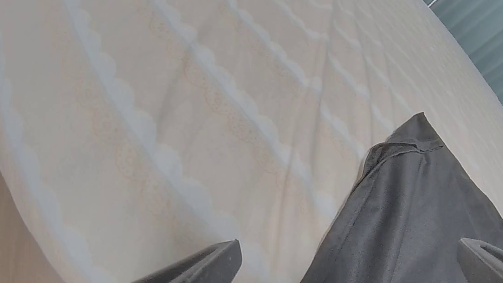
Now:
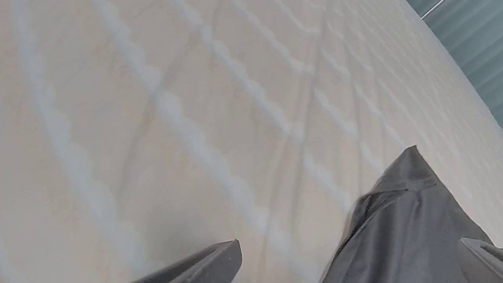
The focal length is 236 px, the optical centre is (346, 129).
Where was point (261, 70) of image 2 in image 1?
[281, 35]
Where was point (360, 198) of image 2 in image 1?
[372, 148]
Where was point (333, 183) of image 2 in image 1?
[347, 133]
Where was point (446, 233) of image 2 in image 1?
[453, 193]
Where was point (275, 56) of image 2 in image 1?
[293, 25]
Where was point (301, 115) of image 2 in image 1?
[317, 74]
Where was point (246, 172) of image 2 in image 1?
[271, 113]
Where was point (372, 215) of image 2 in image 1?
[384, 161]
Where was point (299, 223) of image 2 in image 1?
[317, 161]
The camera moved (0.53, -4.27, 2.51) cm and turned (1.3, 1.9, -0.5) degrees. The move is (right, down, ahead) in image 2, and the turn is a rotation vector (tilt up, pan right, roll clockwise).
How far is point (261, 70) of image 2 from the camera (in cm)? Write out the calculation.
Same point in image 1: (281, 35)
Lens distortion: too large to triangulate
Depth ≈ 23.0 cm
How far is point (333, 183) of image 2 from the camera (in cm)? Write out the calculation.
Same point in image 1: (347, 133)
Lens distortion: small
Corrected for the turn = (347, 133) rotated by (-1.3, -1.9, 0.5) degrees = (339, 138)
Parallax in y = 138 - 183 = -45 px
Pixels from centre = 138 - 129 = 9 px
Depth = (focal length × move down - pixels from centre × move ahead) / parallax = (236 × (-4.27) - 9 × 2.51) / (-45) = (-1007.72 - 22.59) / (-45) = -1030.31 / (-45) = 22.9 cm
